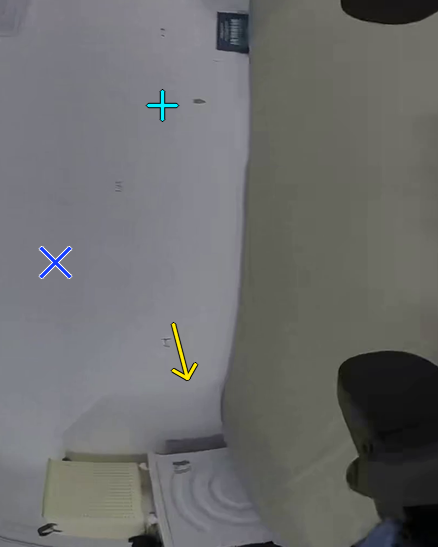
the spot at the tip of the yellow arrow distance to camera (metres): 1.370
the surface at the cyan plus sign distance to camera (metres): 0.971
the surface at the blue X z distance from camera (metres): 1.065
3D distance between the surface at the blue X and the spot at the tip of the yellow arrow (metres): 0.750
